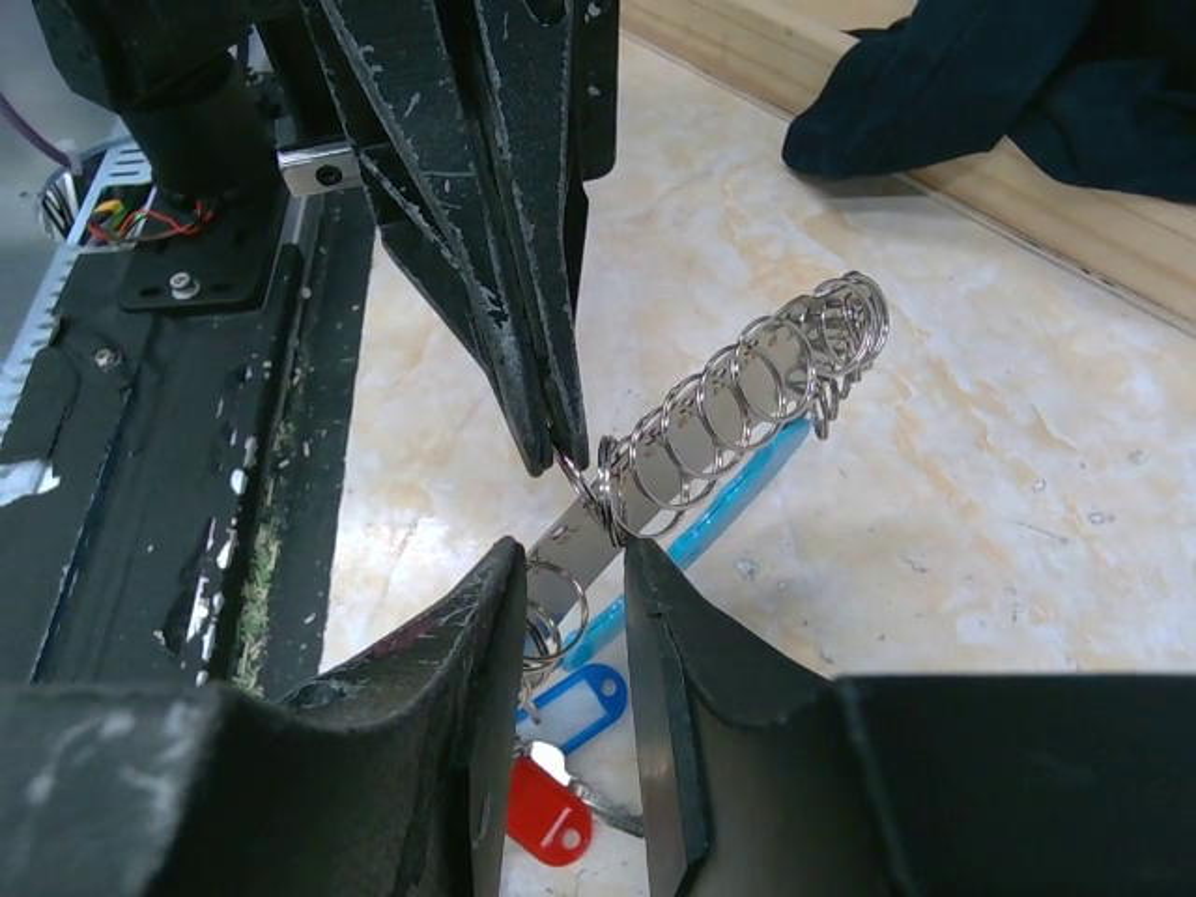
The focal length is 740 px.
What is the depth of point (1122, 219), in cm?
32.8
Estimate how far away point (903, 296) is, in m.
0.358
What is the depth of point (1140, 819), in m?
0.031
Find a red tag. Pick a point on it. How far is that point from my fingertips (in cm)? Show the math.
Where the fingertips would meet: at (579, 554), depth: about 14.9 cm
Red tag: at (550, 823), depth: about 22.5 cm
Forward = object depth - fingertip depth = 22.5 - 14.9 = 7.6 cm
Right of the fingertips: about -1.1 cm
Down from the fingertips: about 9.4 cm
Straight-line distance = sqrt(forward^2 + right^2 + down^2) = sqrt(7.6^2 + (-1.1)^2 + 9.4^2) = 12.1 cm
